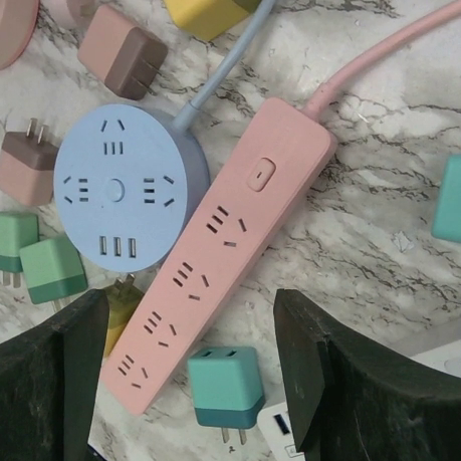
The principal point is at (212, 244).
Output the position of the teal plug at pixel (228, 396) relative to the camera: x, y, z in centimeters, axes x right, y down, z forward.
(1.0, 9.4, 26.9)
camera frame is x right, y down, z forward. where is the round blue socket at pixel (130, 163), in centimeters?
(-5.1, -5.0, 27.2)
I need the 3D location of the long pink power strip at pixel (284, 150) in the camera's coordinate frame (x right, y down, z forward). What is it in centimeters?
(3.8, -4.9, 22.9)
